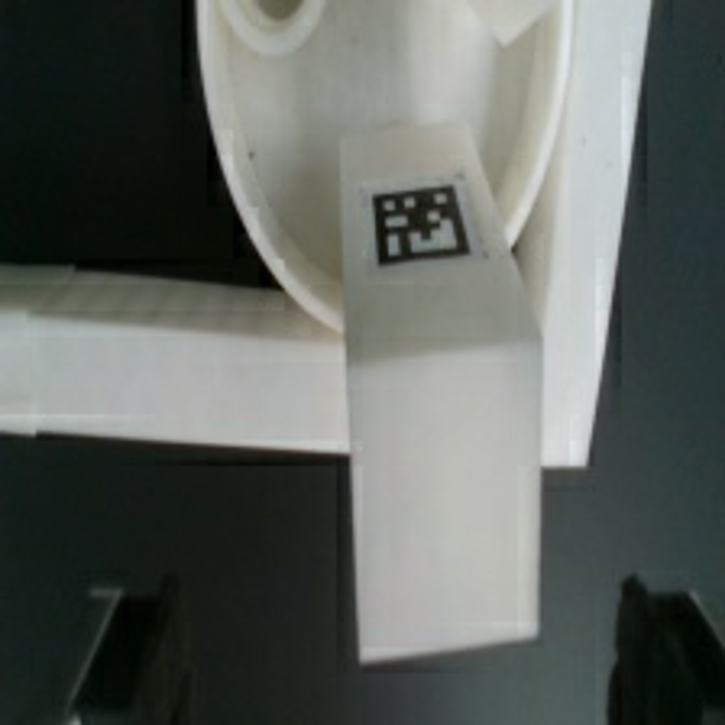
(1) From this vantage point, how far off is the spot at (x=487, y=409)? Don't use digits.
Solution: nine centimetres
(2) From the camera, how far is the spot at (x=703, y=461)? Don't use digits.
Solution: twenty-one centimetres
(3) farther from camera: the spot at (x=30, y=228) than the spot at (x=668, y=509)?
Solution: no
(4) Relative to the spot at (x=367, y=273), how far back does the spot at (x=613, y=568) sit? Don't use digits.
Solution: eleven centimetres
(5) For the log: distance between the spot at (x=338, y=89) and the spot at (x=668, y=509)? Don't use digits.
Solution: sixteen centimetres
